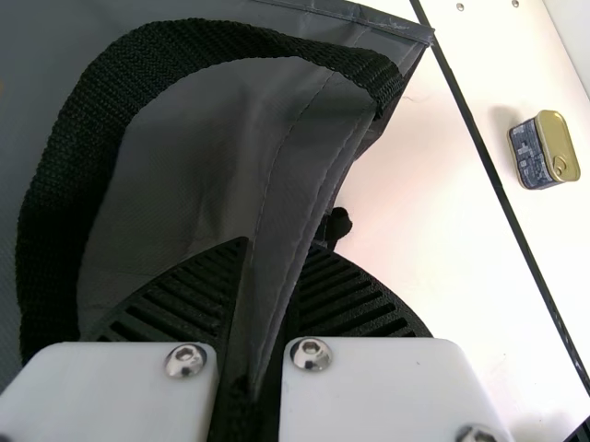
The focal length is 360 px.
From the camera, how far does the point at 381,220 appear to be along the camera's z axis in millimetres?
386

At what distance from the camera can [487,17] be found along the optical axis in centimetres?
54.0

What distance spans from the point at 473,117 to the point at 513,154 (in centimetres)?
8.3

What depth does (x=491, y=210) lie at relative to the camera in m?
0.457

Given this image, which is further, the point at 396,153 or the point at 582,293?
the point at 582,293

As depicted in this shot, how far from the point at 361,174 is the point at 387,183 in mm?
34

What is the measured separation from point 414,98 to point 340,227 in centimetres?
20.8

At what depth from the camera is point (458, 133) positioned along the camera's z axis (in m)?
0.463

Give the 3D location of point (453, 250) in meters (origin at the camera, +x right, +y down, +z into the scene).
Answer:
(0.184, 0.042, 0.417)

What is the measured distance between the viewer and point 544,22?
0.597m

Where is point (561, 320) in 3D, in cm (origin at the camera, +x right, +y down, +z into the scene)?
(34.8, 13.8, 46.4)

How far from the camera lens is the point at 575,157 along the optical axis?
1.580 ft

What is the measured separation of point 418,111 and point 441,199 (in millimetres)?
112

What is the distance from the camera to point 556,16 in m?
0.606

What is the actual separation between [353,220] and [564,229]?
0.351 m

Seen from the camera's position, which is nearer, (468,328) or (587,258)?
(468,328)

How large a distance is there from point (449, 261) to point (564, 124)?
0.878 ft

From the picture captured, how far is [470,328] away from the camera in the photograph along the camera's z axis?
0.402 metres

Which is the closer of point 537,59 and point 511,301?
point 511,301

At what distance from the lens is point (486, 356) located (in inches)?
15.84

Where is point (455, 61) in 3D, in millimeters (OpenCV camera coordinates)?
(222, -213, 492)
